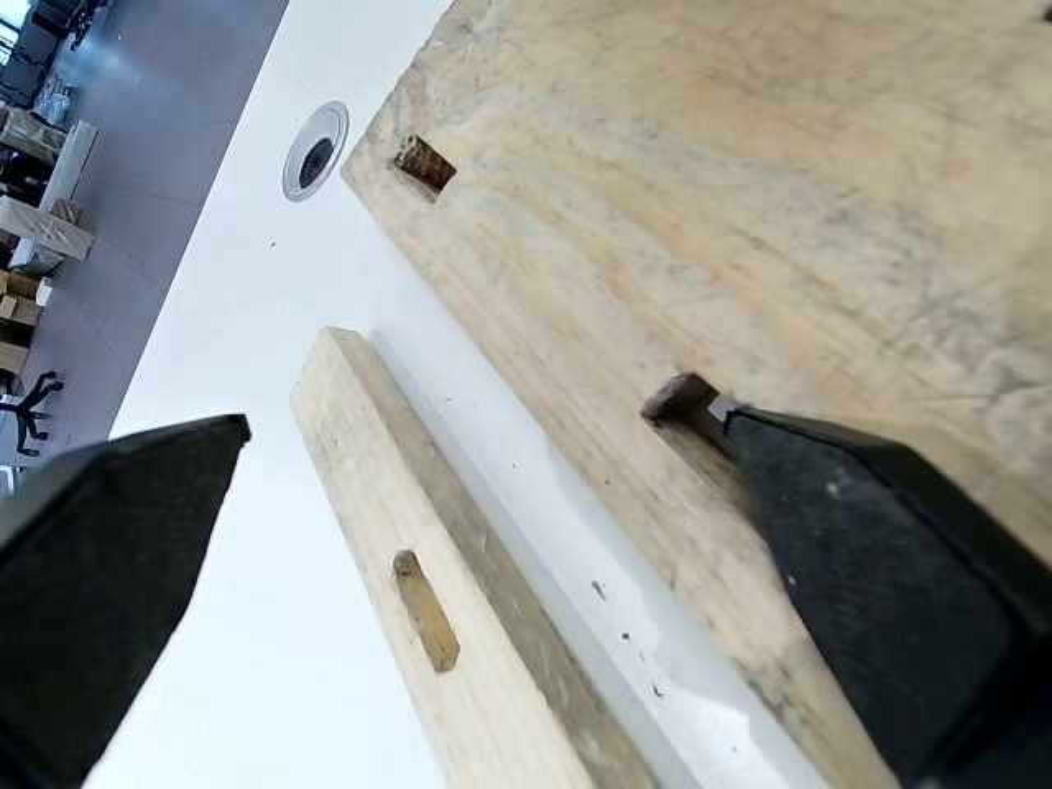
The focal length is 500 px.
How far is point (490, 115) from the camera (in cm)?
15.9
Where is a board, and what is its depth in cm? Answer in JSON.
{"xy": [513, 714], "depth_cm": 10.8}
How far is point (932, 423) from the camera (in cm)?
8.0
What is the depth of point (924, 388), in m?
0.082
